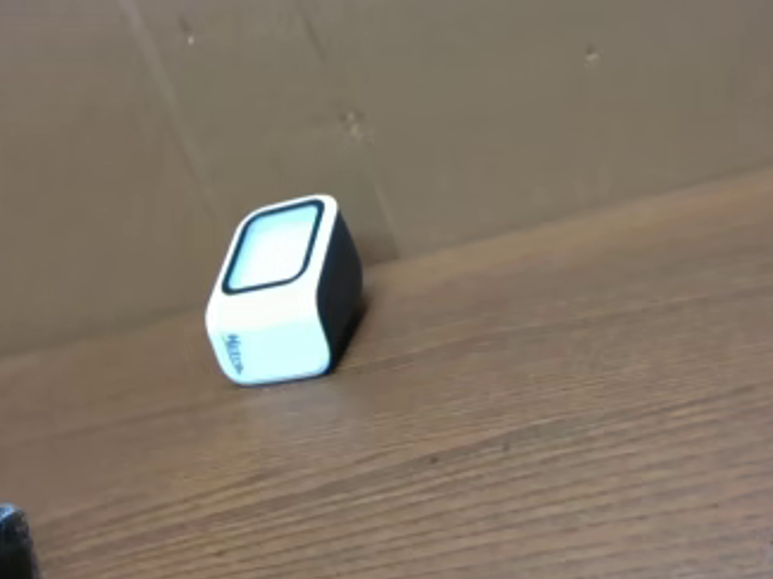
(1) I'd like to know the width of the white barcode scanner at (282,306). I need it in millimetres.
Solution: About 112 millimetres
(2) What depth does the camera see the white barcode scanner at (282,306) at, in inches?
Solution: About 20.3 inches
